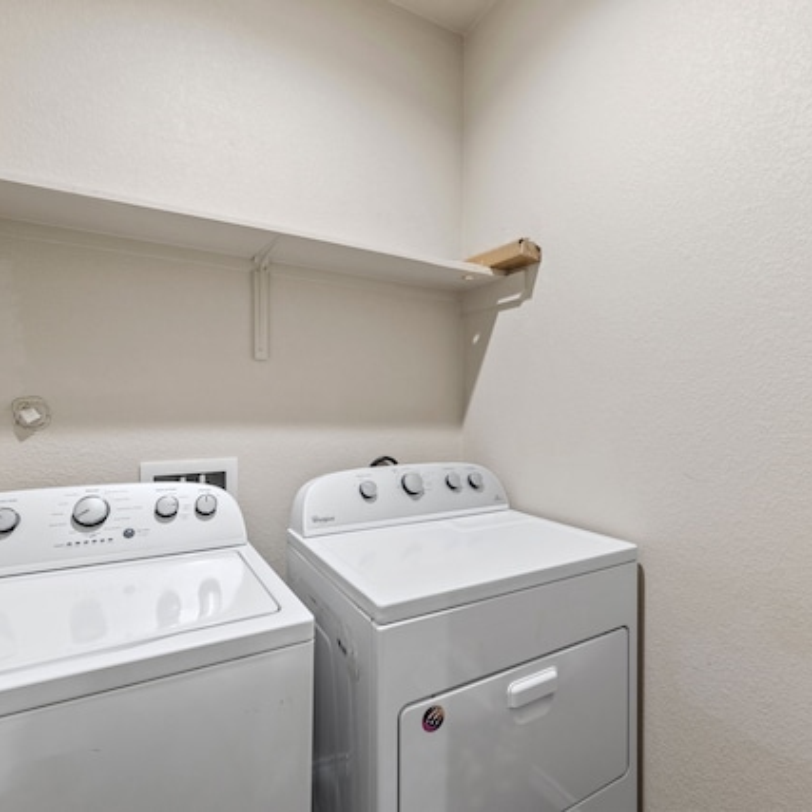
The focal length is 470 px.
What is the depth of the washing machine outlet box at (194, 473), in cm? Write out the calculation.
Endpoints: (139, 476), (237, 476)
True span: about 26.9 cm
Apparent span = 237 - 139 = 98 px
Depth = focal length * true span / apparent span = 470 * 26.9 / 98 = 129.0 cm
